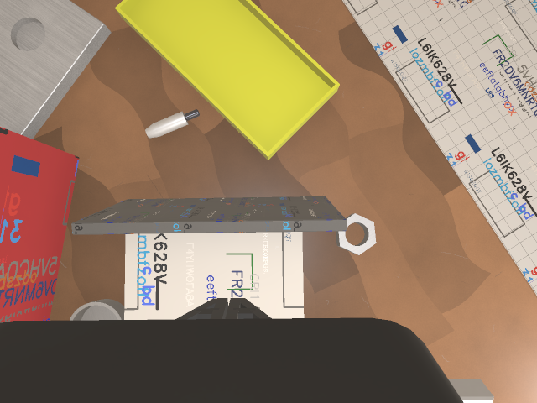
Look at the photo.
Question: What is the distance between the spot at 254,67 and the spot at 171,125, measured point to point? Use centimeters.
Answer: approximately 7.7 cm

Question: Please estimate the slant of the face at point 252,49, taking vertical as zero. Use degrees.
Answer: approximately 90°

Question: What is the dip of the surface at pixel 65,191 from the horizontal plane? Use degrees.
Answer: approximately 90°

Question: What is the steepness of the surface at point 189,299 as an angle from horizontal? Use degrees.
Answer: approximately 0°

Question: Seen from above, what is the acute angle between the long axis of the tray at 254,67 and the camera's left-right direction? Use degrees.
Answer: approximately 45°

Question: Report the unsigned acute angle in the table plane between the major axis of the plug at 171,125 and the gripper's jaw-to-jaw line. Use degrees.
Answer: approximately 23°

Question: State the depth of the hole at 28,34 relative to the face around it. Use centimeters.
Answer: approximately 0.6 cm

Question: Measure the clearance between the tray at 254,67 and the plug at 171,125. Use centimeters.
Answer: approximately 1.0 cm

